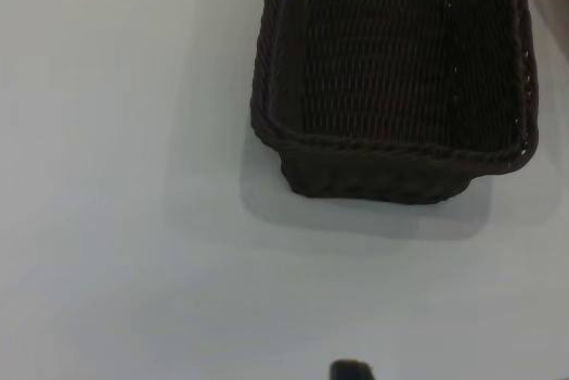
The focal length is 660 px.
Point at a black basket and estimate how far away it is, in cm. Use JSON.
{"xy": [400, 96], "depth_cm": 58.9}
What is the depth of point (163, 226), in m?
0.533
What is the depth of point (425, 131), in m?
0.571
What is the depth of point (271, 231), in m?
0.532
